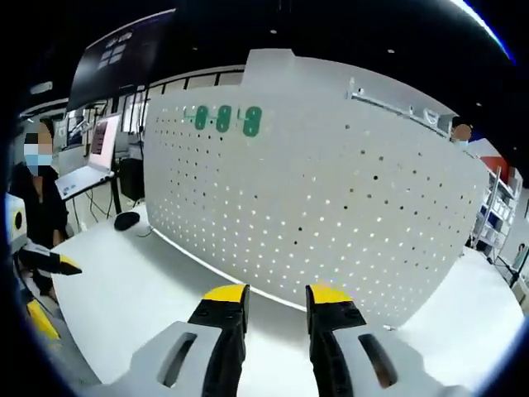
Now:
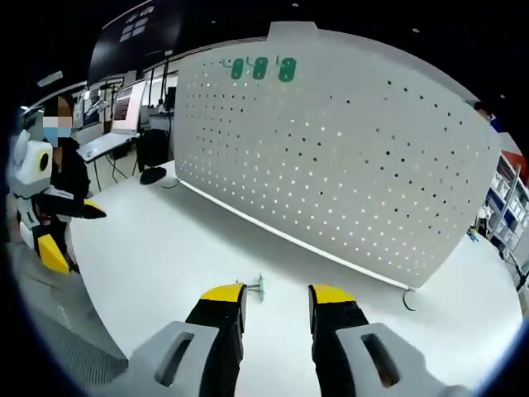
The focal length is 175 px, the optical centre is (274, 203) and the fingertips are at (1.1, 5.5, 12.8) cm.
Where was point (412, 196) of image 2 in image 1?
[397, 238]
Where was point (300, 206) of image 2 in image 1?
[274, 256]
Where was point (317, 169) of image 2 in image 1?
[290, 218]
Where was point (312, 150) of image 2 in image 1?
[283, 197]
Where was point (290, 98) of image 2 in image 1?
[255, 154]
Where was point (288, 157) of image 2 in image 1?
[258, 205]
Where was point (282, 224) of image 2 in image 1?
[256, 275]
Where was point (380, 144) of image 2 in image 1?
[360, 189]
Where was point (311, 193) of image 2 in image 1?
[284, 243]
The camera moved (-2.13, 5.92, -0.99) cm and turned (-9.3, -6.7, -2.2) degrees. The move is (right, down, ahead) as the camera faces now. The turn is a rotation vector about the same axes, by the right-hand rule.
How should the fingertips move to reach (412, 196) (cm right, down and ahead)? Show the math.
Same point in image 1: (397, 238)
Lens distortion: too large to triangulate
Estimated depth ≈ 20.9 cm
Right of the camera ≈ 21.3 cm
Down from the camera ≈ -1.1 cm
From the fingertips = (right, down, depth) − fingertips = (21.3, -1.1, 20.9) − (1.1, 5.5, 12.8) = (20.2, -6.6, 8.1) cm
Between the fingers? no
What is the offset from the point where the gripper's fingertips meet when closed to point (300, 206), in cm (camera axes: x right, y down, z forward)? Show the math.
Same point in image 1: (274, 256)
Lens distortion: too large to triangulate
Estimated depth ≈ 31.6 cm
Right of the camera = (x − centre x) × depth ÷ focal length = (300 − 274) × 31.6 ÷ 175 = 4.7 cm
Down from the camera = (y − centre y) × depth ÷ focal length = (206 − 203) × 31.6 ÷ 175 = 0.5 cm
From the fingertips = (right, down, depth) − fingertips = (4.7, 0.5, 31.6) − (1.1, 5.5, 12.8) = (3.6, -5.0, 18.8) cm
Between the fingers? no
